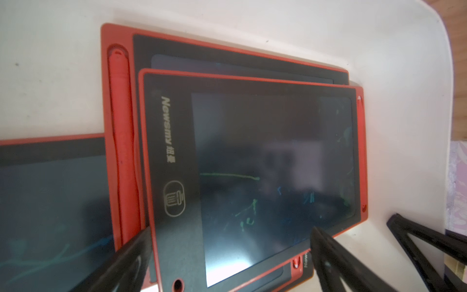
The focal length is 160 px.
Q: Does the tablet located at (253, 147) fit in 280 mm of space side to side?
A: yes
